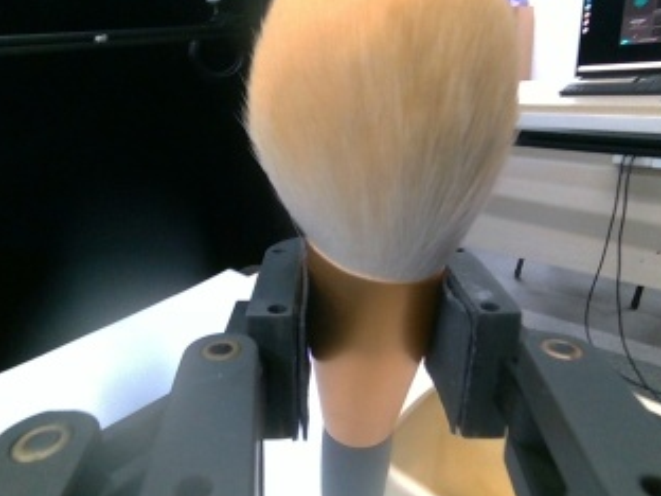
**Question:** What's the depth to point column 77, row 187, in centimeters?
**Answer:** 118.2cm

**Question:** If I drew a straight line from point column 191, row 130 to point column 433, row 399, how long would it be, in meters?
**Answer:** 1.334m

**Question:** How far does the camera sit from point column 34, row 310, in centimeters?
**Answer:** 116.9cm

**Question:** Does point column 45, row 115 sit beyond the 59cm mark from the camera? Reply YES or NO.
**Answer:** YES

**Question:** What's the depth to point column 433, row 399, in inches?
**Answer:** 9.8in

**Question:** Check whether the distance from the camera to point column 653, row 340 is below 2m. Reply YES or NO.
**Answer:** YES

